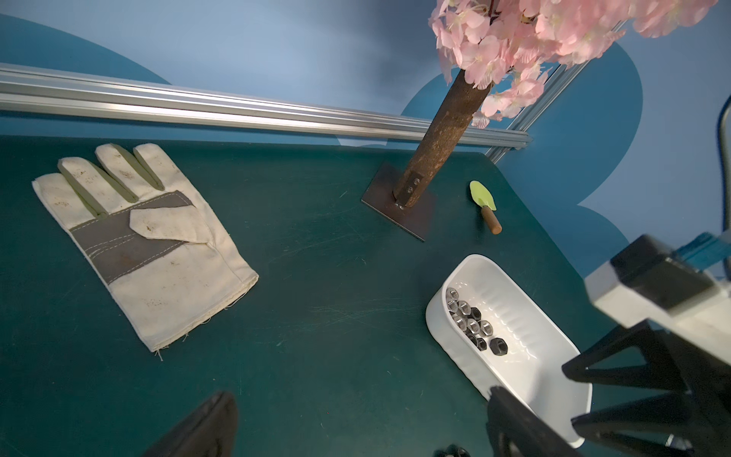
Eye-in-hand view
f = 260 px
The horizontal direction the beige work glove must move in the image to reach the white storage box seen at column 525, row 316 is right.
In this picture, the beige work glove is positioned, with respect to the small green trowel, to the left.
Relative to the beige work glove, the small green trowel in camera depth is farther.
For the small green trowel versus the white storage box seen at column 525, row 316 in the camera frame, the vertical direction is up.
